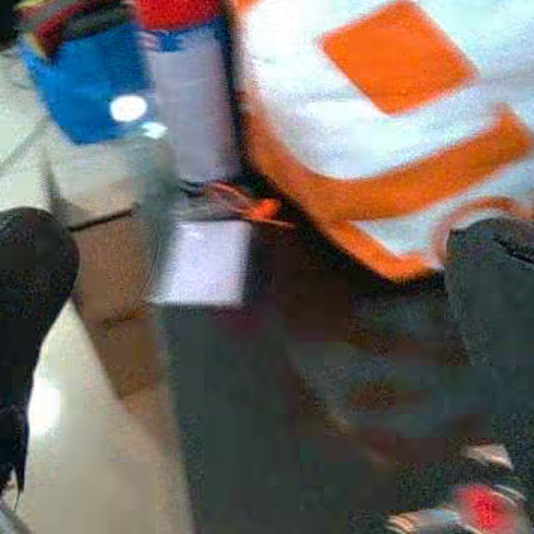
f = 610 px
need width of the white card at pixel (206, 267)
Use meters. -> 0.066 m
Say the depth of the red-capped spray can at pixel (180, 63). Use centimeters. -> 43.3 cm
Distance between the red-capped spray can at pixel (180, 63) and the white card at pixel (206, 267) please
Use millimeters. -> 147 mm
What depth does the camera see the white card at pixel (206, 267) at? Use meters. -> 0.439 m
